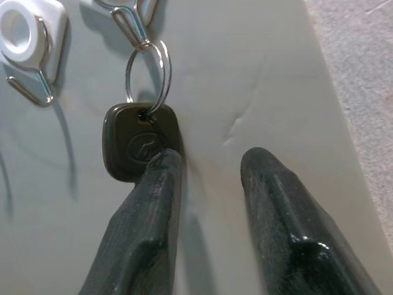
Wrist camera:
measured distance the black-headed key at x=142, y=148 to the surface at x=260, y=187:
51 millimetres
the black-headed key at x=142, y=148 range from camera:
107 millimetres
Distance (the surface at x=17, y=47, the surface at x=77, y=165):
74 millimetres
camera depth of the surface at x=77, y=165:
161 millimetres
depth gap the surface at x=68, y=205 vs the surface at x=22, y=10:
29 millimetres
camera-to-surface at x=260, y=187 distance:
80 millimetres
